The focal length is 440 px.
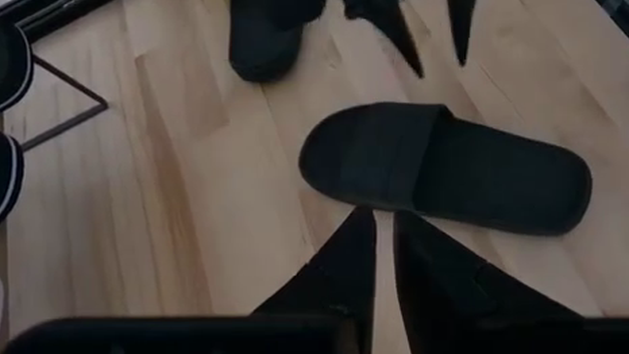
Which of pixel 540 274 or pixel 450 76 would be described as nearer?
pixel 540 274

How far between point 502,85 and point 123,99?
0.432 metres

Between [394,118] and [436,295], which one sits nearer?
[436,295]

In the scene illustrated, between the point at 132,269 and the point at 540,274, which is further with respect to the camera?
the point at 132,269

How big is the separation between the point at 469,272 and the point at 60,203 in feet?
1.776

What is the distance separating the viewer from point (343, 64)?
0.457 meters

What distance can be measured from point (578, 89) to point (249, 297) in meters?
0.352

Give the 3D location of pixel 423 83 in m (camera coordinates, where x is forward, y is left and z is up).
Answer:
(0.422, -0.108, 0.093)

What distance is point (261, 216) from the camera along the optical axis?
429mm

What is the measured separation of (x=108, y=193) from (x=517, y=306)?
0.505m

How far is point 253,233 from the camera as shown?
426 mm

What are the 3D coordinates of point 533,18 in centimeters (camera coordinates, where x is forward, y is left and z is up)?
(40.7, -21.6, 15.6)

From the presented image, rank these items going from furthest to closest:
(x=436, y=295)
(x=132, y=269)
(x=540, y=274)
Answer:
1. (x=132, y=269)
2. (x=540, y=274)
3. (x=436, y=295)

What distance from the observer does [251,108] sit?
1.558 feet

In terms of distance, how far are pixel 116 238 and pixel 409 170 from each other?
12.38 inches

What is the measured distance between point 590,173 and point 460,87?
137mm

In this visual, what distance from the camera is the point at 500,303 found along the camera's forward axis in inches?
2.38

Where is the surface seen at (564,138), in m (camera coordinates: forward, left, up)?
(0.363, -0.218, 0.033)

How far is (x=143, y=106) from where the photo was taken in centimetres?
52.5

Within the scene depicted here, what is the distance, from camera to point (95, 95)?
0.532 metres

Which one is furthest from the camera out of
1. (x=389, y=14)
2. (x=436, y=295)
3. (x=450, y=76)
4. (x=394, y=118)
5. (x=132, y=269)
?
(x=132, y=269)

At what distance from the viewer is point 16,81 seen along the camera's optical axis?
348 millimetres

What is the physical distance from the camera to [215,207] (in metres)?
0.448
